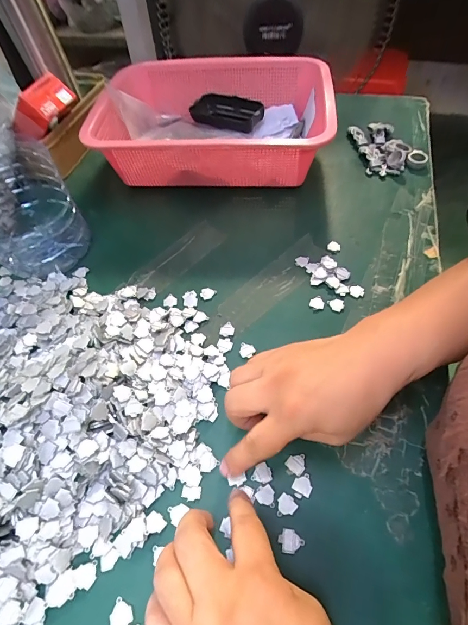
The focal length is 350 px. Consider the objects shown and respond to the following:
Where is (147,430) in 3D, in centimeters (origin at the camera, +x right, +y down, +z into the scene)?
(-6.8, 9.3, 27.4)

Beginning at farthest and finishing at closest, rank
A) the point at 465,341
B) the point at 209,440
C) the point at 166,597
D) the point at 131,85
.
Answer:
the point at 131,85
the point at 209,440
the point at 465,341
the point at 166,597

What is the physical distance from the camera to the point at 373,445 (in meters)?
0.272

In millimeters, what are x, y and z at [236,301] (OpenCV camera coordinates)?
(3, -12, 359)

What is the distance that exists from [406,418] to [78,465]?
10.16 inches

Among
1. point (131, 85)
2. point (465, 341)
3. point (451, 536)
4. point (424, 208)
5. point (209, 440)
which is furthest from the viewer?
point (131, 85)

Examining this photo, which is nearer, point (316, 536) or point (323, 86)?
point (316, 536)

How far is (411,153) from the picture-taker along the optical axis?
1.526 ft

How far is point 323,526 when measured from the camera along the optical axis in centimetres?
24.4

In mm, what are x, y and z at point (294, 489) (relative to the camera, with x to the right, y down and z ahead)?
(45, 131, 258)

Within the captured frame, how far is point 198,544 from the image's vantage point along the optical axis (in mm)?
194

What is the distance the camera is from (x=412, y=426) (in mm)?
278

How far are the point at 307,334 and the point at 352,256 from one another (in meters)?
0.111

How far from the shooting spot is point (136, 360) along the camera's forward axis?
302 mm

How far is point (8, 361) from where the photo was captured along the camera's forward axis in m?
0.310

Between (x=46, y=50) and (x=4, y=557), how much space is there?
22.59 inches

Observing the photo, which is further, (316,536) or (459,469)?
(316,536)

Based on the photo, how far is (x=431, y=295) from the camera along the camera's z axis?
27.2 cm

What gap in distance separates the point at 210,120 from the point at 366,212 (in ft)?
0.854

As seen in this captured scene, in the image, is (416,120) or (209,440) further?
(416,120)

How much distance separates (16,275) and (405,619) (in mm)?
457

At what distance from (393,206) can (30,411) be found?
43.9 centimetres

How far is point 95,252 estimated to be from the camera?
1.352 feet
